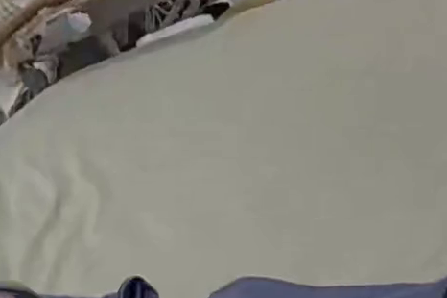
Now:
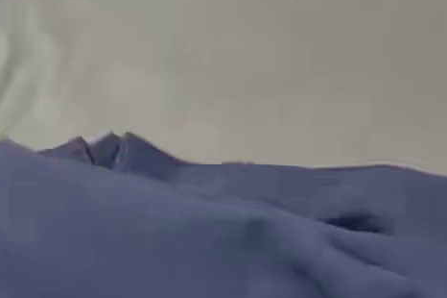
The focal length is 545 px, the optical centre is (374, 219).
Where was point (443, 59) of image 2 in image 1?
[323, 227]
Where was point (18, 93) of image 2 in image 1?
[68, 225]
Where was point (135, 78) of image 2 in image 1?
[161, 225]
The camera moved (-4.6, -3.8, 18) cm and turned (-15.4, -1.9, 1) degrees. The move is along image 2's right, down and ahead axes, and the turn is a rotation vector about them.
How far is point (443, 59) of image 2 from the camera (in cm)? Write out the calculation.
In image 1: (323, 227)
Lens distortion: too large to triangulate
Depth ~ 17.5 cm
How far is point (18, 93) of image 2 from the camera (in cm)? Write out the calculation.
In image 1: (68, 225)
Lens distortion: too large to triangulate
Depth ~ 33.6 cm
